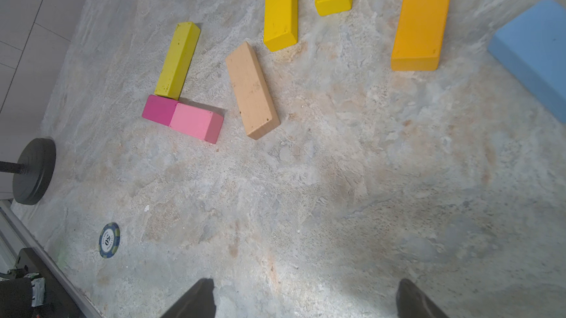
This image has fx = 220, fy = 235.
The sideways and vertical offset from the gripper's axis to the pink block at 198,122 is 11.0 cm to the left and 2.1 cm up.
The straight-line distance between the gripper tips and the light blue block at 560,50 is 17.3 cm.
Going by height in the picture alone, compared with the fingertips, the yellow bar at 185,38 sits higher.
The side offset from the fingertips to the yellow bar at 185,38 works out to 14.4 cm to the left.
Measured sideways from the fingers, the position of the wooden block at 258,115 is 4.1 cm to the left.
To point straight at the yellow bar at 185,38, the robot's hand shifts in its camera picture up.
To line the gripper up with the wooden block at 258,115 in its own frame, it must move 3.6 cm up.
